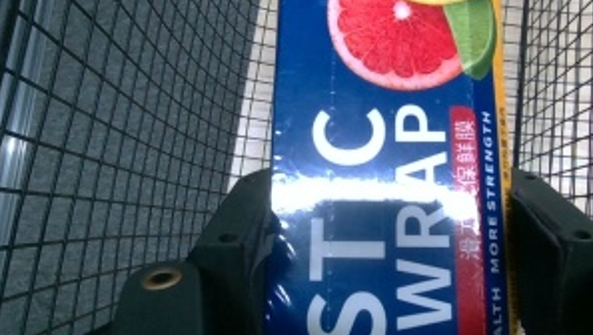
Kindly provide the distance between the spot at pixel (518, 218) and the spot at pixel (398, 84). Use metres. The distance is about 0.036 metres.
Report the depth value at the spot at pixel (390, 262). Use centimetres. The camera is 8.0 centimetres from the spot at pixel (390, 262).
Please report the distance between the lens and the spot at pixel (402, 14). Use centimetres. Around 9.1 centimetres.
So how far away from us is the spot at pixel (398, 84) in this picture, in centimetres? 8.8 centimetres or so.
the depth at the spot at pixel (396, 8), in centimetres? Its depth is about 9.1 centimetres.
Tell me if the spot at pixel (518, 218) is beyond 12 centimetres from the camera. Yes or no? no
